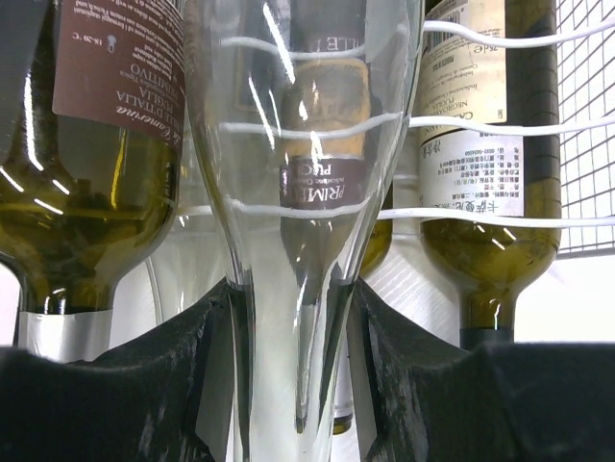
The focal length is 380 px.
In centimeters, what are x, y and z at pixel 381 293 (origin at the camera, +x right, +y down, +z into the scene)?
(4.9, 4.2, 26.4)

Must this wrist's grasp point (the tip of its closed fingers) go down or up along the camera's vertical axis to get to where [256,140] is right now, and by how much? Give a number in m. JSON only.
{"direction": "up", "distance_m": 0.050}

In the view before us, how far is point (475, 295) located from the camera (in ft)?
0.679

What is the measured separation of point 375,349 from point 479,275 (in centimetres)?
13.9

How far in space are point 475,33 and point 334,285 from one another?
156 millimetres

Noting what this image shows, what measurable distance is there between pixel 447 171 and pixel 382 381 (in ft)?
0.484

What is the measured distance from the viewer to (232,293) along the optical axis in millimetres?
126

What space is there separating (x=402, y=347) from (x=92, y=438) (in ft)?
0.184

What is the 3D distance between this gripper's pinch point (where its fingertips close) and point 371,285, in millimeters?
127

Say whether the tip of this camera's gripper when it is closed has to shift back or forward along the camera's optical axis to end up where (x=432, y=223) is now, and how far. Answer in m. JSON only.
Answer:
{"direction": "forward", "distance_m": 0.061}

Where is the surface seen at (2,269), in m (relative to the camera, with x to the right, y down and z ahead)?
(-0.250, 0.030, 0.303)

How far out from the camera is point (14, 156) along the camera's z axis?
0.379 ft

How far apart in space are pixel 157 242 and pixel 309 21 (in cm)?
9.6

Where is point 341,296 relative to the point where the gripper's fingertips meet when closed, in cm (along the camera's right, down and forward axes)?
(1.7, 0.3, -1.4)

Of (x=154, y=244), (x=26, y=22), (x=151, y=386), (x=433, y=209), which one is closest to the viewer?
(x=151, y=386)

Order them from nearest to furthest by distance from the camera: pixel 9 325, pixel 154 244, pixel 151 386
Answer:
pixel 151 386, pixel 154 244, pixel 9 325

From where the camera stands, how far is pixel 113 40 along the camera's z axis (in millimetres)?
121

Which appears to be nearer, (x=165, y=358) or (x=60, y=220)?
(x=165, y=358)

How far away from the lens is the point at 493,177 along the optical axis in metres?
0.185

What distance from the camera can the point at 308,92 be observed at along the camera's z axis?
0.117 m

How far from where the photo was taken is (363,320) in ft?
0.338

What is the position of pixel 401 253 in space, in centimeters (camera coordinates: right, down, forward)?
(6.4, 1.4, 26.5)

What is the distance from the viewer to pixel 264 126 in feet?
0.399

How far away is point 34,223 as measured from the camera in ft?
0.389

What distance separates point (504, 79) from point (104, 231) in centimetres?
19.4

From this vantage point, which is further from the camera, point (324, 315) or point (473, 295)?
point (473, 295)

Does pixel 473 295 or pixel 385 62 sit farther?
pixel 473 295
